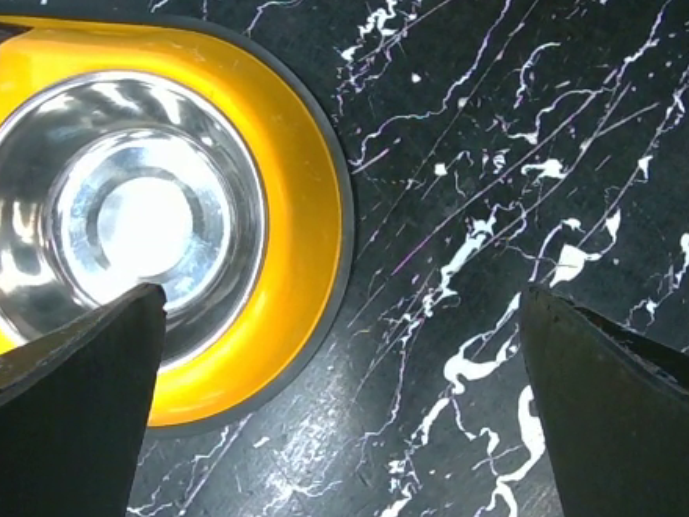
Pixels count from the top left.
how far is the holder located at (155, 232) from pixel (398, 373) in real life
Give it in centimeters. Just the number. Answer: 14.3
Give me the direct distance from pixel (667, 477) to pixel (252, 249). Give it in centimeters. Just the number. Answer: 21.4
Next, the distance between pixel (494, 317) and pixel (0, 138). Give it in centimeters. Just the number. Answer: 24.9
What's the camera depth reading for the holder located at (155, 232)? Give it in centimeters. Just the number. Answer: 31.6
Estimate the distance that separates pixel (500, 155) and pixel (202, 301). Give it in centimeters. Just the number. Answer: 16.5
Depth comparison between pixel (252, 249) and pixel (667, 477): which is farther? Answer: pixel (252, 249)
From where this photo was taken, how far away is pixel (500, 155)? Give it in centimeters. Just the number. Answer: 30.9
